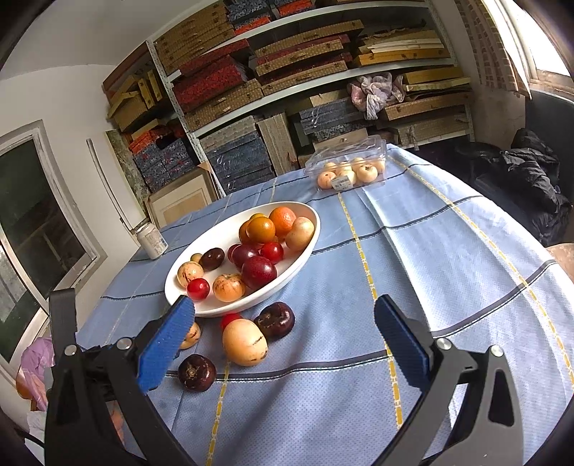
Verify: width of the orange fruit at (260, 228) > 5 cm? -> No.
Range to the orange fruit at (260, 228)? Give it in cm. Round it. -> 30 cm.
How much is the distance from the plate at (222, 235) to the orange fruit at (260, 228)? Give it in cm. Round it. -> 15 cm.
